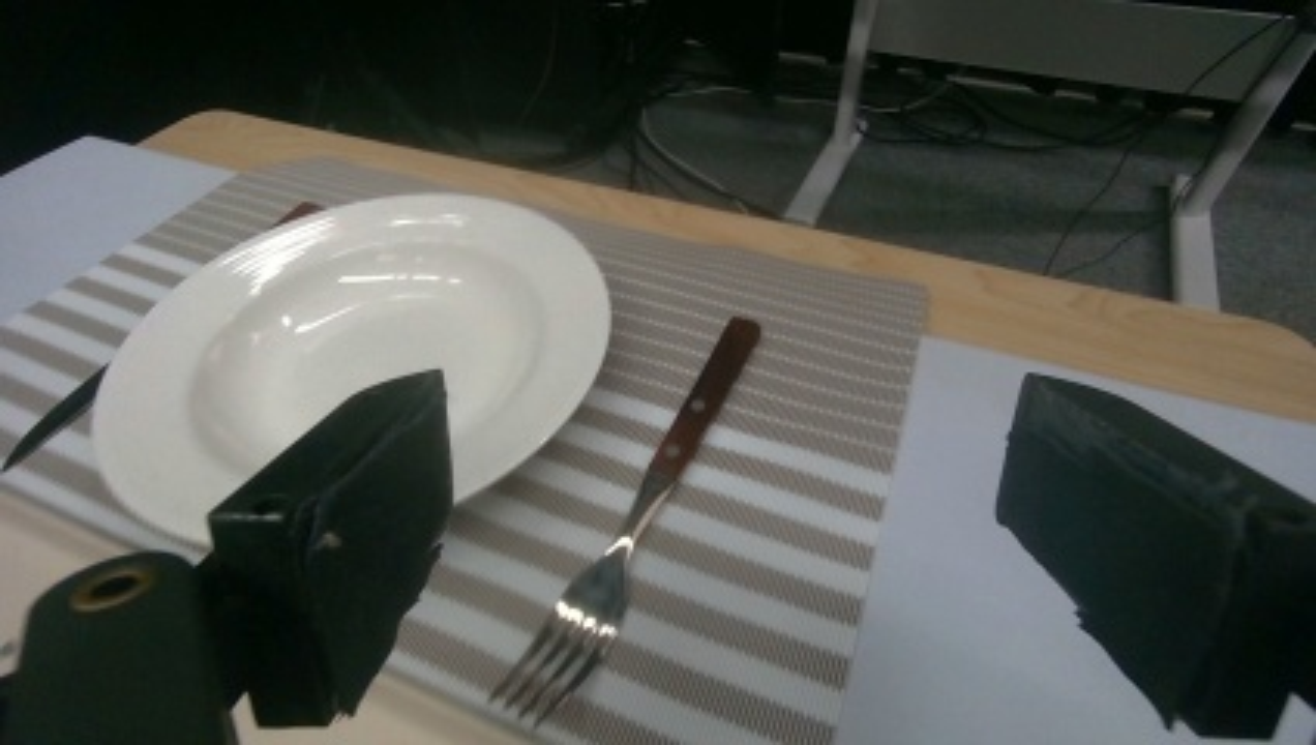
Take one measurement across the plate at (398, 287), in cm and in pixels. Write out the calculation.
Physical size ~ 21.0 cm
Opposite edges: (97, 407), (610, 315)
Apparent size = sqrt((610 - 97)**2 + (407 - 315)**2) = 521 px
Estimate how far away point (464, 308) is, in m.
0.337
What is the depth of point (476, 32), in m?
1.418
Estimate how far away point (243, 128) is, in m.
0.542
